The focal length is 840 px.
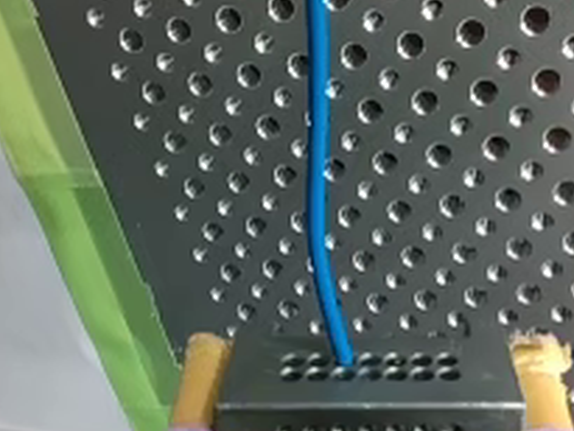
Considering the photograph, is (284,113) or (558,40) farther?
(284,113)

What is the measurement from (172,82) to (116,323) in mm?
130

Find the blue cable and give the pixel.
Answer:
(320, 96)

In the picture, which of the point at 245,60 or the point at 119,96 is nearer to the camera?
the point at 245,60

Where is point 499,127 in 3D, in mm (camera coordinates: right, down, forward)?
(70, -29, 275)

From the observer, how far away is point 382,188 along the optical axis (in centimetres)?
30.3

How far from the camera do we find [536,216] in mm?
290

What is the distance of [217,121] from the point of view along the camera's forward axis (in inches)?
12.36

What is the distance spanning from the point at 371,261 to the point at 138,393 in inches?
5.96

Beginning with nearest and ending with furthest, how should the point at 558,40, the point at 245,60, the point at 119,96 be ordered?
1. the point at 558,40
2. the point at 245,60
3. the point at 119,96

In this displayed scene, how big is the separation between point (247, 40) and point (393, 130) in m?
0.058

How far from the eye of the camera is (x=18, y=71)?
0.335m

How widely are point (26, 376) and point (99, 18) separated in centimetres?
21.2

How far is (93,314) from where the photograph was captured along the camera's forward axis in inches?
15.45

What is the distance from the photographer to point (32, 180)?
36.3cm

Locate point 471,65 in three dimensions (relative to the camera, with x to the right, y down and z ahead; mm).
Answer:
(59, -48, 268)

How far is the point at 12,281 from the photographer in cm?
40.7

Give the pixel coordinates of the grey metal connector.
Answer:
(373,401)

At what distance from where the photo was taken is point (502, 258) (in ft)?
0.985
